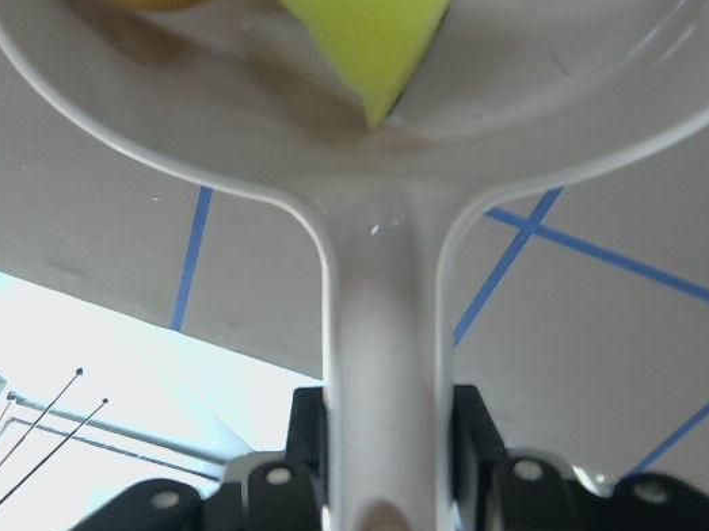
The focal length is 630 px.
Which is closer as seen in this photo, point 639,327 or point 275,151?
point 275,151

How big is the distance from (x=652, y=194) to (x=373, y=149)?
12.54 inches

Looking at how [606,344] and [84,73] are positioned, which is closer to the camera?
[84,73]

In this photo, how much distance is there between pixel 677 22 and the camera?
193 millimetres

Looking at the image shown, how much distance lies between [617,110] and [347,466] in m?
0.124

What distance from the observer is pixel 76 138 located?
0.473m

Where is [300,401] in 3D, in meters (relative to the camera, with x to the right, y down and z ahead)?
(-0.012, 0.030, 0.141)

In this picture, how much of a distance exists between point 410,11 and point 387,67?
17 mm

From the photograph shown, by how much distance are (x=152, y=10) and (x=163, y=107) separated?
0.032m

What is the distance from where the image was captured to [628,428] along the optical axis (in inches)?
23.05

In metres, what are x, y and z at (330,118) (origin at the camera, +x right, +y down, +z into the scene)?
(-0.008, -0.047, 0.204)

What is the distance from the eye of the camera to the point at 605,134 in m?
0.173

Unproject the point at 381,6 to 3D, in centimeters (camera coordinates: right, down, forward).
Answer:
(0.8, -7.7, 18.9)

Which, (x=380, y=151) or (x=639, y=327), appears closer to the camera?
(x=380, y=151)

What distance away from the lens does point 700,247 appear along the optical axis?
1.516 feet

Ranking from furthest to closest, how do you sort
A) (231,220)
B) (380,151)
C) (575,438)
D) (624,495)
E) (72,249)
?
1. (575,438)
2. (72,249)
3. (231,220)
4. (380,151)
5. (624,495)

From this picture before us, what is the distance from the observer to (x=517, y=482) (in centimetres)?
10.6

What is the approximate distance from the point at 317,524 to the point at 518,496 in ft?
0.112

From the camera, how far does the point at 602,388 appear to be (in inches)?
22.00

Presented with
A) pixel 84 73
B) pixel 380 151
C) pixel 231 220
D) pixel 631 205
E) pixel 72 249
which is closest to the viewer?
pixel 84 73

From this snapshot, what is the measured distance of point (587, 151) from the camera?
0.167 m

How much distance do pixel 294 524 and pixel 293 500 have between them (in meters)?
0.012

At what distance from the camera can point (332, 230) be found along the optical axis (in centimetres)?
15.9
